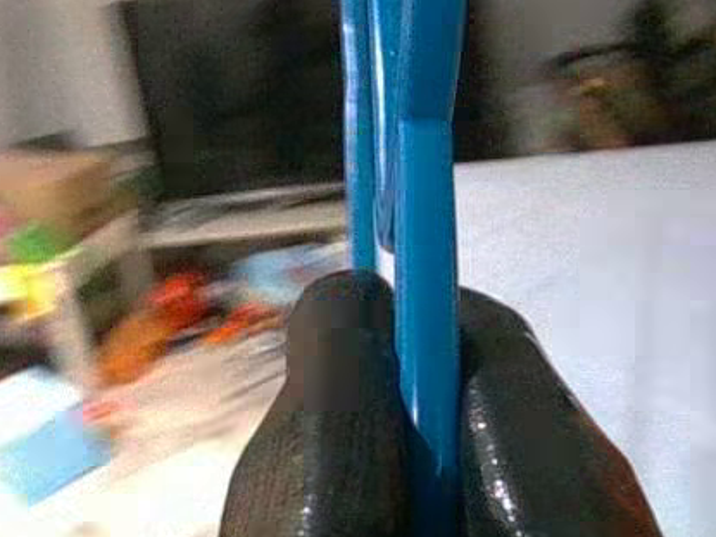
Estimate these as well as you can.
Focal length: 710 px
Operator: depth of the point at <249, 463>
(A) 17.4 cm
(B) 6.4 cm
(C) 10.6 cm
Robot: (B) 6.4 cm
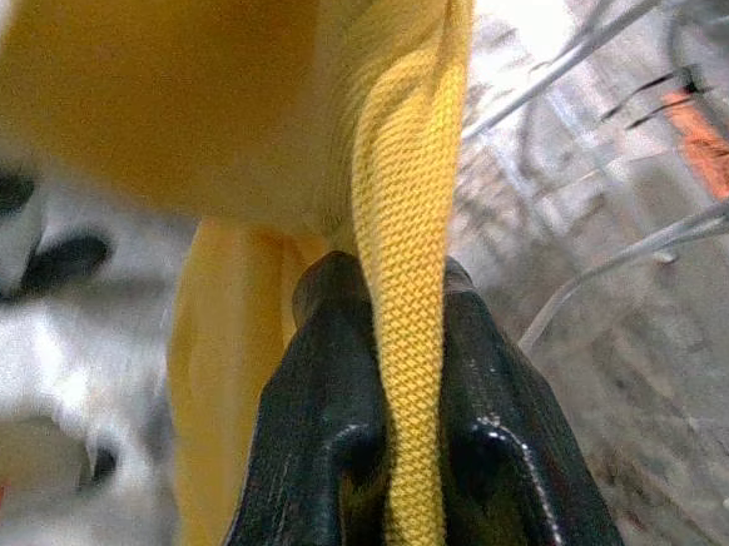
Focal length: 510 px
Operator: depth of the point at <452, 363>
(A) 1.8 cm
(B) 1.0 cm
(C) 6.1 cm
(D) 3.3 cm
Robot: (C) 6.1 cm
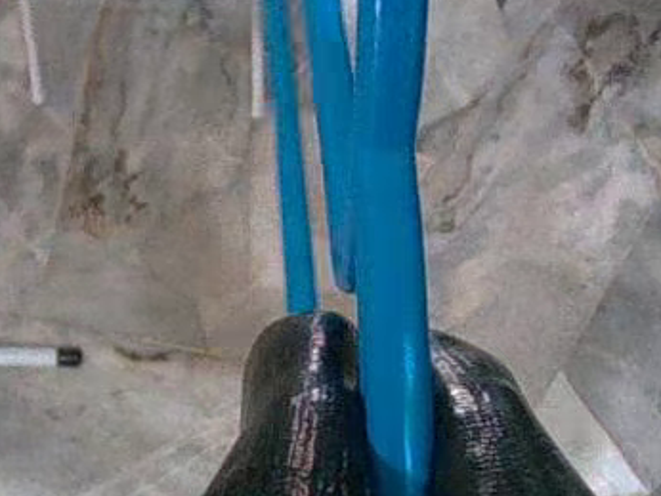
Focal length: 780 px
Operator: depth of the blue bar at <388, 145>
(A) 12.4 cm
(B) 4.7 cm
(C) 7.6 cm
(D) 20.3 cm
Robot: (C) 7.6 cm
